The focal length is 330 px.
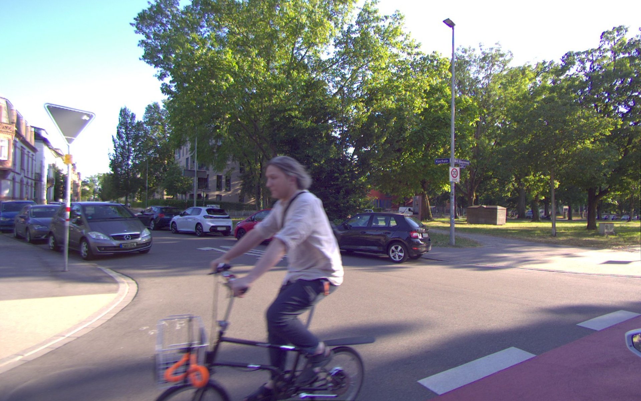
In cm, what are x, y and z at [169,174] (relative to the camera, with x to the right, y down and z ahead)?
(-2068, -371, 4417)

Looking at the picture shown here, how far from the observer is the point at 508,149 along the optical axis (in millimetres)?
16737

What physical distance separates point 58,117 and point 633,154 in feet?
91.6

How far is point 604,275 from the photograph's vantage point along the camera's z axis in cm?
822

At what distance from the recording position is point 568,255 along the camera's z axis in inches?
416

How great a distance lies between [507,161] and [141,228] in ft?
54.6

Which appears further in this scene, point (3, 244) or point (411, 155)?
point (411, 155)

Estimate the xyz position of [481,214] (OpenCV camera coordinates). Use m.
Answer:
(14.50, 0.99, 30.09)

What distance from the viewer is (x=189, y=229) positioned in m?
18.7

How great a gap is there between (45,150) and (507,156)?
7909 cm

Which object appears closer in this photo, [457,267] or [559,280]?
[559,280]

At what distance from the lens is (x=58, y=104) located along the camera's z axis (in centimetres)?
716

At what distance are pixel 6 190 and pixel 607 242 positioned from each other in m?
51.9

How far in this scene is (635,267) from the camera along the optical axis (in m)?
9.31

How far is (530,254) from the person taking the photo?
36.5ft

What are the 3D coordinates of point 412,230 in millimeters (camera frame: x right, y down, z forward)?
(2662, 785, 9808)

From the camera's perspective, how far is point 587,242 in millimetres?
14309

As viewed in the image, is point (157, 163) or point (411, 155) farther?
point (157, 163)

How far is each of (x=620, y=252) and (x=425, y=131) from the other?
1422 centimetres

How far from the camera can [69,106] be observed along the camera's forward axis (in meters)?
7.32

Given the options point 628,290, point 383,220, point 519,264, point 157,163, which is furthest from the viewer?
point 157,163

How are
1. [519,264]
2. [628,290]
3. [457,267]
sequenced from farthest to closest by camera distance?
[519,264]
[457,267]
[628,290]

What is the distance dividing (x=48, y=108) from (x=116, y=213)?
3.96 meters
